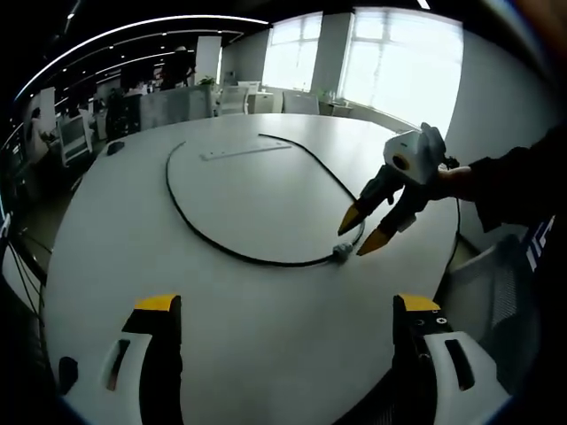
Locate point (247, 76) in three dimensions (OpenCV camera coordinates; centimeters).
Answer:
(-120.9, -426.5, 456.6)

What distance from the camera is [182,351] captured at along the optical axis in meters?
0.134

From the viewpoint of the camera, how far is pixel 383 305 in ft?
0.687

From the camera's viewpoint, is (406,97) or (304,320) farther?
(406,97)

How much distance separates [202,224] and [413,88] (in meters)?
2.813

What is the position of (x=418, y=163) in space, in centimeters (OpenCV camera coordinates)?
(15.7, -6.1, 17.7)

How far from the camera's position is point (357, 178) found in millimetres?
497

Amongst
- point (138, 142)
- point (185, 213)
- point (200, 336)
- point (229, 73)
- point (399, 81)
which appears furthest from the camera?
point (229, 73)

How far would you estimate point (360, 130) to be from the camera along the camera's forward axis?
3.752ft

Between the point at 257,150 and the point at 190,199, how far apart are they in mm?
298

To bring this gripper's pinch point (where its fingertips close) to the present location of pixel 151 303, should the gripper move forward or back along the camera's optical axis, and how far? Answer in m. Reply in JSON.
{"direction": "back", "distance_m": 0.041}

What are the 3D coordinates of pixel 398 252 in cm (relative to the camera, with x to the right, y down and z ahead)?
(20.0, 6.9, 28.9)

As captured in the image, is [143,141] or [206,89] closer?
[143,141]

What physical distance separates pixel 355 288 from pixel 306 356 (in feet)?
0.378

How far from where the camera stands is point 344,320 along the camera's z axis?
0.626 feet

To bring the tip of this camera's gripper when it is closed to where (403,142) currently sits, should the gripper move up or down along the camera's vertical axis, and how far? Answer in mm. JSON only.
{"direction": "up", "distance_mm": 147}

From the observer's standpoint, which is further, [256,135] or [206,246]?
[256,135]

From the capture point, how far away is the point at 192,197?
0.332 meters

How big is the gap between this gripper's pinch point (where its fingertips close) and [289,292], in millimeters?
107

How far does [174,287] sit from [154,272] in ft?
0.133

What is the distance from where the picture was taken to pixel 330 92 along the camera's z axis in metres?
2.803

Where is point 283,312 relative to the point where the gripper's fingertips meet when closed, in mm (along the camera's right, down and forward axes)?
(-8, 54, 79)

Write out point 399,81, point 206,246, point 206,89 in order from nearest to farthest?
point 206,246, point 206,89, point 399,81

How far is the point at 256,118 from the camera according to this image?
0.953m

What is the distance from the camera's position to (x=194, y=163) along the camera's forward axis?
1.445ft

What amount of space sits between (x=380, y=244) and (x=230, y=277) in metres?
0.203

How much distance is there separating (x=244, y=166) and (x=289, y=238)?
0.252 meters
